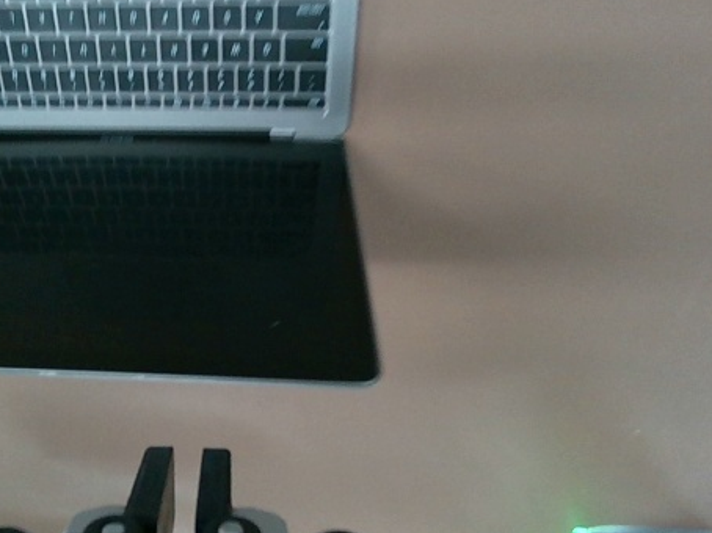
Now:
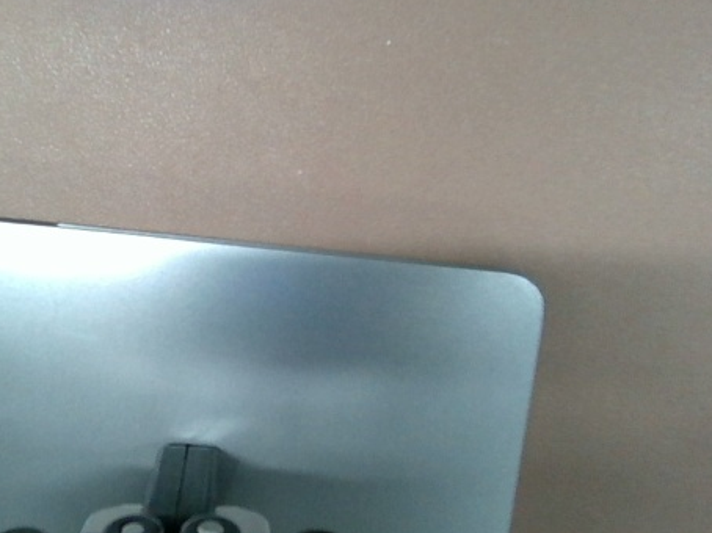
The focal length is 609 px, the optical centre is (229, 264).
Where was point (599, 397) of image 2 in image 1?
out of view
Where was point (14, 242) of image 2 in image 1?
out of view
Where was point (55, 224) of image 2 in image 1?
out of view
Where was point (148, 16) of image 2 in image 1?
out of view
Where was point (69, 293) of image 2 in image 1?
out of view
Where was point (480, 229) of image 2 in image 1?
out of view
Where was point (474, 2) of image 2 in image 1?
out of view
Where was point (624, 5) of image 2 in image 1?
out of view
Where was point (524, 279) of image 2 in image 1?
out of view
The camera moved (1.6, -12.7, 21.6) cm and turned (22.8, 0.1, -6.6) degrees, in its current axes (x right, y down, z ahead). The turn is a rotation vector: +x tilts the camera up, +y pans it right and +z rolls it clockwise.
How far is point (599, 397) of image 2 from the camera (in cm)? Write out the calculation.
Match in image 1: out of view, so can't triangulate
Depth by eye ≈ 15.7 cm
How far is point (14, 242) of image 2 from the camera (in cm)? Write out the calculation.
Match in image 1: out of view, so can't triangulate
Depth by eye ≈ 16.0 cm
